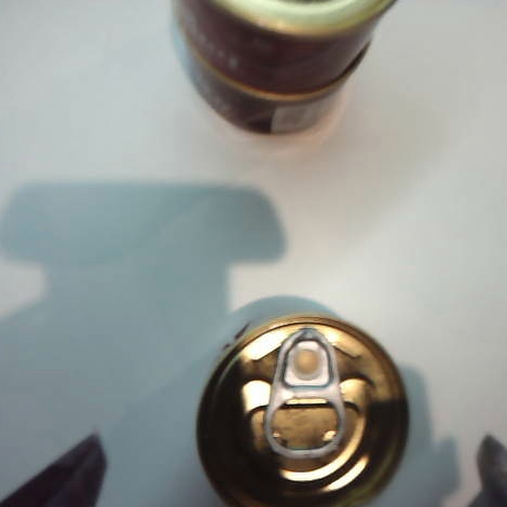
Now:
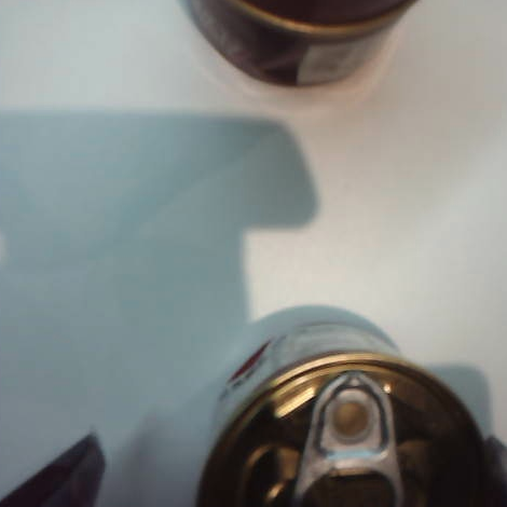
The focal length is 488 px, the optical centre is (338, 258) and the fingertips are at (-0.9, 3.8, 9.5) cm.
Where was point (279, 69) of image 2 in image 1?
[259, 121]
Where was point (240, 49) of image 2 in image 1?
[229, 107]
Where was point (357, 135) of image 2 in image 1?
[318, 170]
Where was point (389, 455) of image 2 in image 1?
[334, 388]
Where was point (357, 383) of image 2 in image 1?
[310, 336]
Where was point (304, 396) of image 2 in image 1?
[273, 345]
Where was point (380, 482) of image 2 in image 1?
[329, 408]
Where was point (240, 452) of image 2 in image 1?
[227, 386]
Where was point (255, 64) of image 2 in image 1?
[240, 118]
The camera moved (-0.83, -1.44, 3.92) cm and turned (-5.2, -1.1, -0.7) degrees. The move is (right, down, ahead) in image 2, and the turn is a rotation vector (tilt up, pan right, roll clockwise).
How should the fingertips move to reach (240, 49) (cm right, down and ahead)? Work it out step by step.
In image 1: (229, 107)
Lens distortion: small
Without the rotation = (229, 107) rotated by (5.2, 1.1, 0.7) degrees = (238, 56)
Parallax in y = 56 − 49 = 7 px, too small to triangulate
Depth ≈ 10.5 cm
Right of the camera = (x − centre x) × depth ÷ focal length = (240 − 338) × 10.5 ÷ 488 = -2.1 cm
Down from the camera = (y − centre y) × depth ÷ focal length = (49 − 258) × 10.5 ÷ 488 = -4.5 cm
Offset = (right, down, depth) − fingertips = (-2.1, -4.5, 10.5) − (-0.9, 3.8, 9.5) = (-1.2, -8.3, 1.0) cm
Between the fingers? no
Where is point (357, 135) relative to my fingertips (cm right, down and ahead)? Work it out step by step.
In image 1: (318, 170)
Lens distortion: small
Without the rotation = (318, 170) rotated by (5.2, 1.1, 0.7) degrees = (328, 123)
Parallax in x = 328 − 357 = -29 px
Pixels from centre = 328 − 338 = -10 px
Depth = (focal length × move right − pixels from centre × move ahead) ÷ parallax = (488 × (-0.83) − (-10) × 3.92) ÷ (-29) = (-405.04 − (-39.2)) ÷ (-29) = -365.84 ÷ (-29) = 12.6 cm
Right of the camera = (x − centre x) × depth ÷ focal length = (357 − 338) × 12.6 ÷ 488 = 0.5 cm
Down from the camera = (y − centre y) × depth ÷ focal length = (135 − 258) × 12.6 ÷ 488 = -3.2 cm
Offset = (right, down, depth) − fingertips = (0.5, -3.2, 12.6) − (-0.9, 3.8, 9.5) = (1.4, -7.0, 3.1) cm
Between the fingers? no
